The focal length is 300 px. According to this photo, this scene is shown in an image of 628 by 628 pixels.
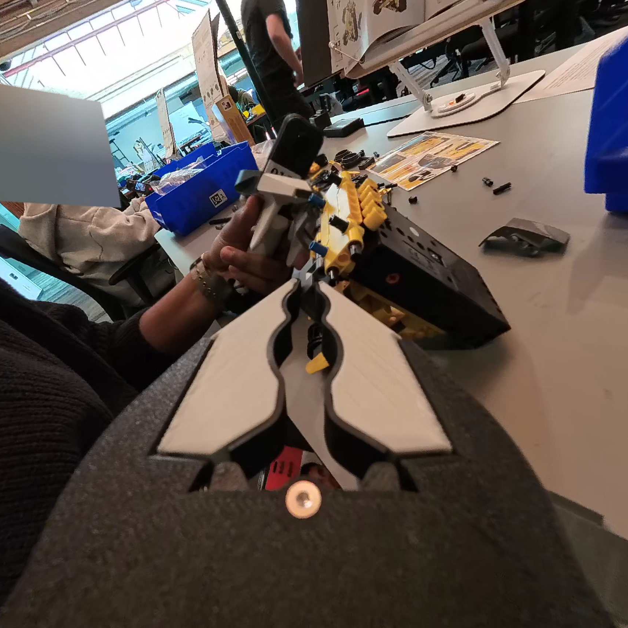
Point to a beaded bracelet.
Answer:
[206,276]

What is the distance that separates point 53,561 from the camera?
0.048 metres

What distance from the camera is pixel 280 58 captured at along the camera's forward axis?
1.945m

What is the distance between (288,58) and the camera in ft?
6.165

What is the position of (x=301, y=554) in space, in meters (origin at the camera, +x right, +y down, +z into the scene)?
(-0.002, 0.037, 0.046)

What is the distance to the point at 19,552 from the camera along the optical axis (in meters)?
0.156

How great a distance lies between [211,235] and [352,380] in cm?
64.5

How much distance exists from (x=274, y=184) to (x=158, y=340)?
0.867 feet

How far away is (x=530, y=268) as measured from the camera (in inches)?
8.61

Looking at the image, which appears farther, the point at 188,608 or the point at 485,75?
the point at 485,75

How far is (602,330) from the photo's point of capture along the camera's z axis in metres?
0.167

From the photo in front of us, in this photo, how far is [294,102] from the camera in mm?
2087

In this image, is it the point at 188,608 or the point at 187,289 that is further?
the point at 187,289

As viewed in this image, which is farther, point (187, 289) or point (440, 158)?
point (440, 158)

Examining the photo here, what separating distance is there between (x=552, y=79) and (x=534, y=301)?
48.2cm

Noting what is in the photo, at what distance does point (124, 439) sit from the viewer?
0.066 m

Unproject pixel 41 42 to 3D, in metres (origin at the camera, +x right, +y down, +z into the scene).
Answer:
(-4.051, -4.026, 4.325)

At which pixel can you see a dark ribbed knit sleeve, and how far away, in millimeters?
(34,399), 205 millimeters

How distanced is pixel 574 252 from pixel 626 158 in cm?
6.0
